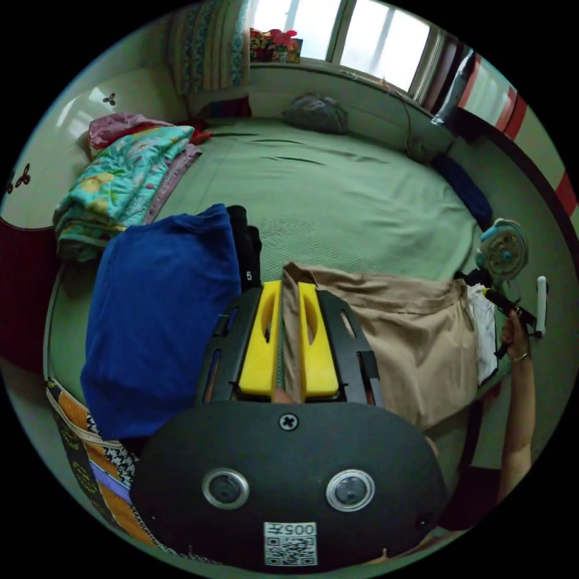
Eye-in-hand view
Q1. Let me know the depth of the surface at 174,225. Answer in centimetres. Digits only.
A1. 23.7

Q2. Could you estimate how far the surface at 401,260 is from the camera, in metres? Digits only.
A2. 0.454

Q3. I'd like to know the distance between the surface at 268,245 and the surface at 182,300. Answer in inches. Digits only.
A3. 9.8

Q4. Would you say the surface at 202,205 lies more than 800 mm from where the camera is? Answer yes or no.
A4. no

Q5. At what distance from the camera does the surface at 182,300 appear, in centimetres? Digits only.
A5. 21.7

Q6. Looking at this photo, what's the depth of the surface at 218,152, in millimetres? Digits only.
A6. 616

